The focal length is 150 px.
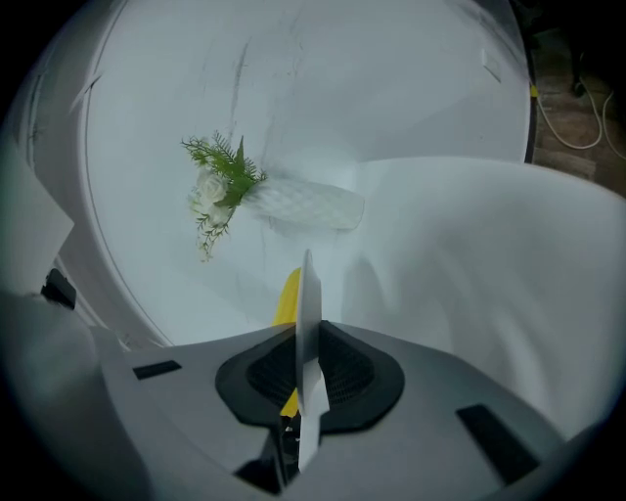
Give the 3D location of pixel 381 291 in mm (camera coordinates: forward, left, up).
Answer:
(150, -76, -46)

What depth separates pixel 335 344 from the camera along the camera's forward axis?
84mm

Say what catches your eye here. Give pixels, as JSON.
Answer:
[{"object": "plate", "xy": [305, 293]}]

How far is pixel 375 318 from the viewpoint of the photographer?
5.93 inches

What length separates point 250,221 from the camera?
0.41 m

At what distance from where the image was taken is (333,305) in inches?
13.49

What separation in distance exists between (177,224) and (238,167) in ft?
1.43

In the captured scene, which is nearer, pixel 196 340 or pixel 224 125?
pixel 224 125

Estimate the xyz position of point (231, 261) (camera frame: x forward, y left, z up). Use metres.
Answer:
(0.485, 0.291, -0.043)

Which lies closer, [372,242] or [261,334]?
[261,334]

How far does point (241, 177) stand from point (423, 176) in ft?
0.76

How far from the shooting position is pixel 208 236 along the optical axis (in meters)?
0.27

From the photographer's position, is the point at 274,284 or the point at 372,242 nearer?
the point at 372,242

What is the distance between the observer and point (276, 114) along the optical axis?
0.864 feet

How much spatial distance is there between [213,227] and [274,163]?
206 mm

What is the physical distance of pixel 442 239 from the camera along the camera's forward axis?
0.08m

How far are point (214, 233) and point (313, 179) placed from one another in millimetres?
260

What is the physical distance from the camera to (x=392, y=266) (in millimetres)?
140
